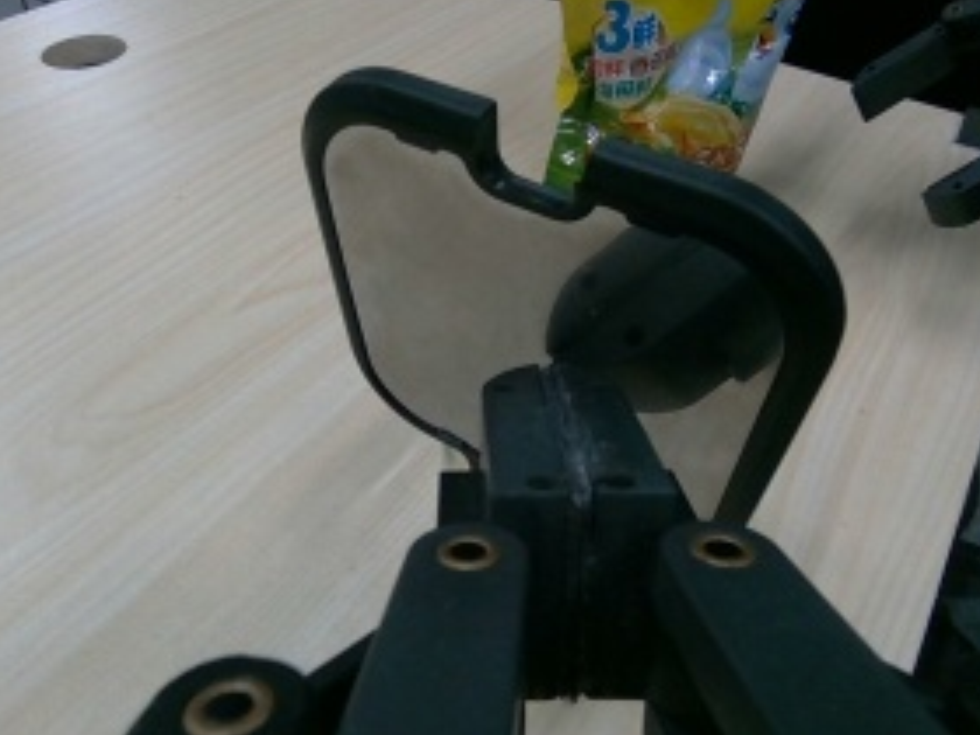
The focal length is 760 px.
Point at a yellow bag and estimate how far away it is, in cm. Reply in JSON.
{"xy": [680, 19], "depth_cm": 29.3}
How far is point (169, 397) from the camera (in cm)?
26.8
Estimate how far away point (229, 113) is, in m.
0.415
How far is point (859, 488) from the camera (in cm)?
24.7
